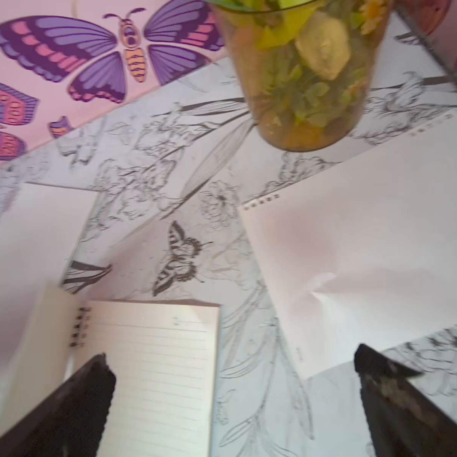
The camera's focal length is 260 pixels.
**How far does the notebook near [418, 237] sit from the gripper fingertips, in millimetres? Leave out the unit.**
240

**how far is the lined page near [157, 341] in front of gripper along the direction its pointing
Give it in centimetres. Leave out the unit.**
14.3

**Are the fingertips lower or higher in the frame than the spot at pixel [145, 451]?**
higher

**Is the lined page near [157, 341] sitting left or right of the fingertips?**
left

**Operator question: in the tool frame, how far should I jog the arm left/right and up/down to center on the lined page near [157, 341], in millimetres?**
left by 89; down by 154

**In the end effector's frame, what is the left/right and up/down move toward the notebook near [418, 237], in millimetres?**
right by 179; down by 34

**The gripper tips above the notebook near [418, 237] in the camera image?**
no

